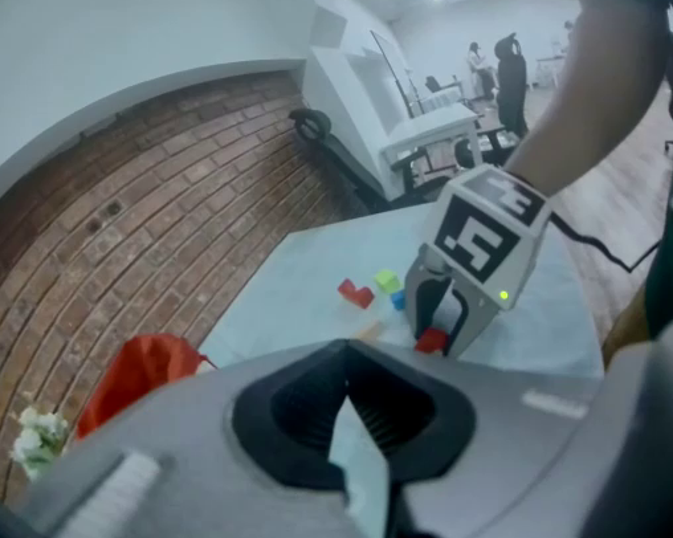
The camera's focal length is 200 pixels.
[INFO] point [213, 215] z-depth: 573 mm.
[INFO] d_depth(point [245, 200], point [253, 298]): 88 mm.
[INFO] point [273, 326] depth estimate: 437 mm.
